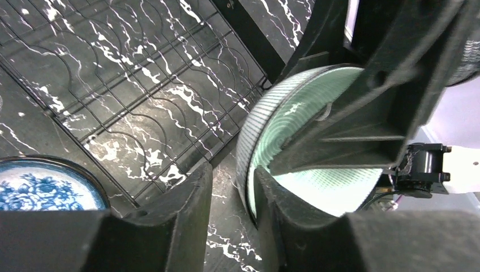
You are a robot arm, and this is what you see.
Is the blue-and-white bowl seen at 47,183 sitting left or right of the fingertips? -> Left.
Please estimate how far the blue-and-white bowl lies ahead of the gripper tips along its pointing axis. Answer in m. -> 0.029 m.
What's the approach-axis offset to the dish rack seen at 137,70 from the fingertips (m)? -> 0.207 m.
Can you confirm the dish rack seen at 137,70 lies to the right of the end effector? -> Nope.
